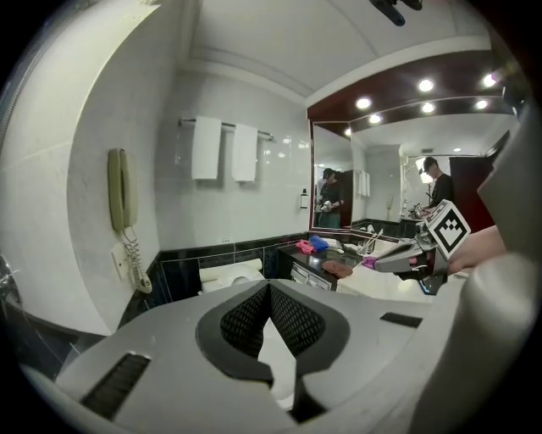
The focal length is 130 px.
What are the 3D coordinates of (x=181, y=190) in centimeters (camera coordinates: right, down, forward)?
(-48.3, -13.8, 62.7)

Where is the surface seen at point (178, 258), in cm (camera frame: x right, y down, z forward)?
(-53.6, 25.6, 64.7)

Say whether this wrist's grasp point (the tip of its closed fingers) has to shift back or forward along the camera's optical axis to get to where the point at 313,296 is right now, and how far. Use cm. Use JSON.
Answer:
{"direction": "back", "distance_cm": 3.4}

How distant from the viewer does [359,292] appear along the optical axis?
1.465 feet

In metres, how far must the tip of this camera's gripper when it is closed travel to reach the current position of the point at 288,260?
0.850

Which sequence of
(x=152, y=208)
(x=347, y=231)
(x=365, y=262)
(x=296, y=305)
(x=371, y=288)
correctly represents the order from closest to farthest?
1. (x=296, y=305)
2. (x=371, y=288)
3. (x=152, y=208)
4. (x=365, y=262)
5. (x=347, y=231)

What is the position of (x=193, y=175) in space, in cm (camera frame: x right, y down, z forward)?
(-37.9, -20.2, 57.9)

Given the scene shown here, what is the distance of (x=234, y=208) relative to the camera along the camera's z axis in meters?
0.795

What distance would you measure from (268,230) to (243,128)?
70.9 centimetres

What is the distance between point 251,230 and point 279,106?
3.380 feet

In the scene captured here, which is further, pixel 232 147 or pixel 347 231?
pixel 347 231

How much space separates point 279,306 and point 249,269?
627 mm

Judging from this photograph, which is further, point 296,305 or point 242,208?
point 242,208

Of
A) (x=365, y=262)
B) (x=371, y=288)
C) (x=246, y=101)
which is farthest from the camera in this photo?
(x=246, y=101)

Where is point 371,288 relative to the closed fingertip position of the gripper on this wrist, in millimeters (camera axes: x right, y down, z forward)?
(466, 287, 339)

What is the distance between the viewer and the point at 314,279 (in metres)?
0.690

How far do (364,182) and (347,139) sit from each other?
0.438m

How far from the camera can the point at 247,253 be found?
877 millimetres

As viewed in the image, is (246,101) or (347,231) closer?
(246,101)

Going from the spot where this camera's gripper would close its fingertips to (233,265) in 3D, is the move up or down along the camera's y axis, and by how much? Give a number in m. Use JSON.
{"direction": "down", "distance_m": 0.217}

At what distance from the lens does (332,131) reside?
1.020 m

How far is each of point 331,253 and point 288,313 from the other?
0.938 metres

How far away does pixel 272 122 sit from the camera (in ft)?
2.799

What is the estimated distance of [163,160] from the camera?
55.4 centimetres

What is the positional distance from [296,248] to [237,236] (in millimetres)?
475

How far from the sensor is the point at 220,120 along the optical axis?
604mm

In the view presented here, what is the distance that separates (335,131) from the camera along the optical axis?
1.007 meters
